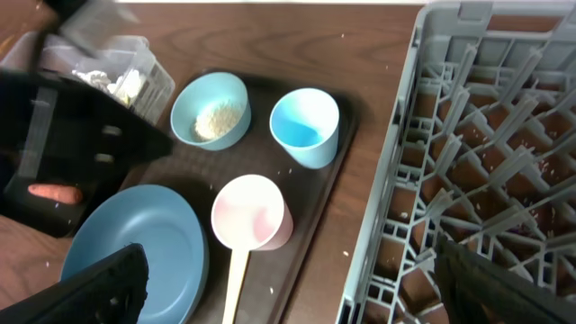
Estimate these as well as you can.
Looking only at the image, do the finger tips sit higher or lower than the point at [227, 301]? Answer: Higher.
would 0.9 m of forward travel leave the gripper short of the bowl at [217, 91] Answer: No.
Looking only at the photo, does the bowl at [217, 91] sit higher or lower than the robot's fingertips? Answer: Higher.
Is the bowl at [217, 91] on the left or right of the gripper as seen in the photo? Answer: Left.
